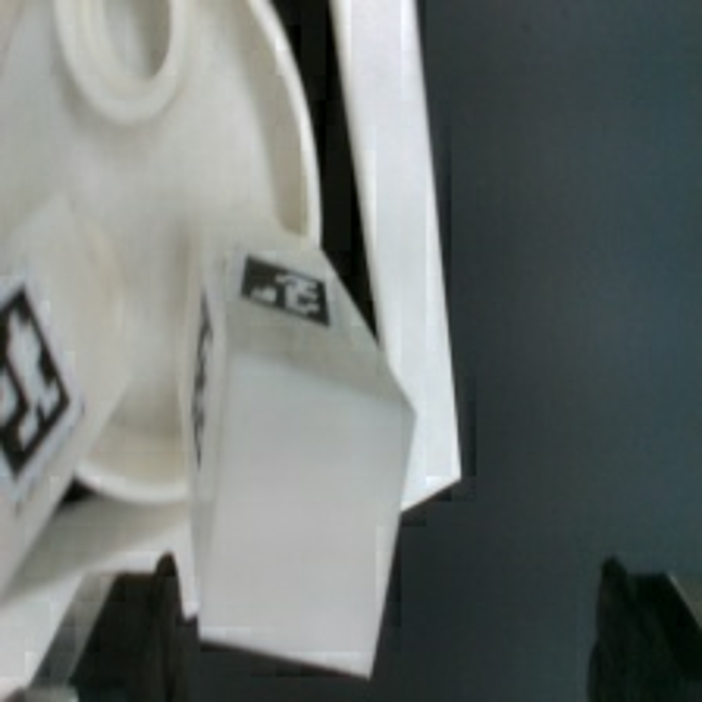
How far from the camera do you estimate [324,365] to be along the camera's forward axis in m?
0.091

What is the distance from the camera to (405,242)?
5.84 inches

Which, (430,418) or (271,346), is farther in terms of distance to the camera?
(430,418)

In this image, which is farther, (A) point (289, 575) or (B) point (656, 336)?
(B) point (656, 336)

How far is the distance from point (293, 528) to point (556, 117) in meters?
0.135

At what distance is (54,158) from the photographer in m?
0.148

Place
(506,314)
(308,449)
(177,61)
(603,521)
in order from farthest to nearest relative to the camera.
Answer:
(603,521) > (506,314) > (177,61) > (308,449)

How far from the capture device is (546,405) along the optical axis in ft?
0.655

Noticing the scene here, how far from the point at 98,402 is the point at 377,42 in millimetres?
92

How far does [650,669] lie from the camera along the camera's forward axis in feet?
0.238

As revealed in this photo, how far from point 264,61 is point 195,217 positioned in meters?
0.037

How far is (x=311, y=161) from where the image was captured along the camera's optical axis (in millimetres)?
142

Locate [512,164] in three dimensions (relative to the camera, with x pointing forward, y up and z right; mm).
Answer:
(177, 36, 56)

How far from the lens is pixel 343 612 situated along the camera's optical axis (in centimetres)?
9.6

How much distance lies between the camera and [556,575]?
0.218m

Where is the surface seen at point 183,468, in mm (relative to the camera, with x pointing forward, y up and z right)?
(161, -23, -56)

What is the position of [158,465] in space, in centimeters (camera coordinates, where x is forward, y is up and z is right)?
(16.1, -2.2, -6.4)

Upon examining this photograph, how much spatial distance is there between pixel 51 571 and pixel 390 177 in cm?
13.1

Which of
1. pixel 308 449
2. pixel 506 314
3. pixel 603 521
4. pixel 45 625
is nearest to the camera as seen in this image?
pixel 308 449

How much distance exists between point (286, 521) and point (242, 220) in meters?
0.070

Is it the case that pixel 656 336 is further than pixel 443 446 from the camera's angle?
Yes

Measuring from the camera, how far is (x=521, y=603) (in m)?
0.219
